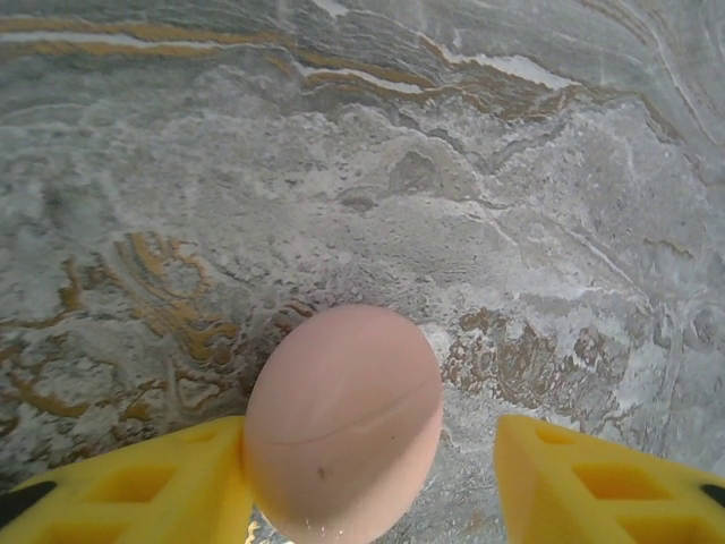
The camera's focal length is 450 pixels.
Okay, how far behind the point at column 102, row 164 does the point at column 492, row 77 sit? In metres, please. Digits only. 0.059
Estimate the camera's range to the point at column 220, row 207. In metres, please. Digits only. 0.089
Find which of the point at column 553, row 64 and the point at column 486, row 50 lies farther from the camera. point at column 553, row 64
Estimate depth: the point at column 587, row 230. In metres, please. Digits only. 0.174
Compute the depth of the point at column 238, row 78 in camera coordinates. In metres, please. Digits only. 0.089
Kindly provide the distance between the point at column 486, row 50 and the point at column 220, row 207. In metres, please. Digits only. 0.095
